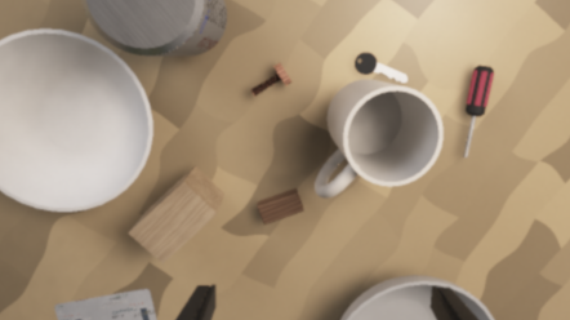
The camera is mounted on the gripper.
What depth would a depth sensor at the camera report for the bolt seen at (x=272, y=80)?
I'd say 0.347 m.
Is 0.09 m more than the distance from the fingertips to the block seen at (x=178, y=214)?
no
I want to know the distance between the gripper fingertips and the block seen at (x=280, y=207).
0.220 m.
Camera view: the screwdriver seen at (x=477, y=98) left or right of the gripper?
Right!
Could you tell me the side and height adjustment to line the gripper up with the bowl seen at (x=54, y=120)?
Move 0.213 m left and 0.032 m up.
I need to know which of the mug seen at (x=379, y=136) and the spot at pixel (x=507, y=234) is closer to the gripper fingertips.
The mug seen at (x=379, y=136) is nearer.
Would a move to the left bring the gripper in line with the bolt seen at (x=272, y=80)?
yes
